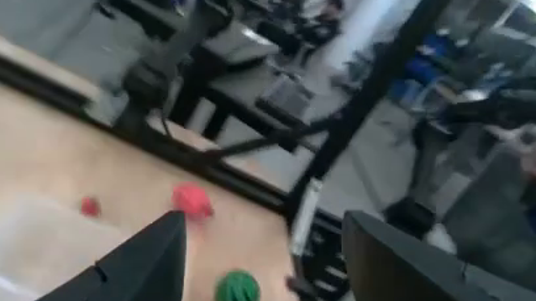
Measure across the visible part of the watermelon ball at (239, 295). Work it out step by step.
Actual size ≈ 5.6 cm
Opposite edges: (216, 295), (259, 295)
Size in pixels = 259 − 216 = 43 px
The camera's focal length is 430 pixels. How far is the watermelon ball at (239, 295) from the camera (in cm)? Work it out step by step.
Depth = focal length × actual size / size in pixels = 430 × 5.6 / 43 = 56.0 cm
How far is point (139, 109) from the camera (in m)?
0.794
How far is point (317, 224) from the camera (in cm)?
87.5
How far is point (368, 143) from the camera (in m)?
4.505
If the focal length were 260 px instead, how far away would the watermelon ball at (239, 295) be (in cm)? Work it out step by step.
Depth = focal length × actual size / size in pixels = 260 × 5.6 / 43 = 33.9 cm
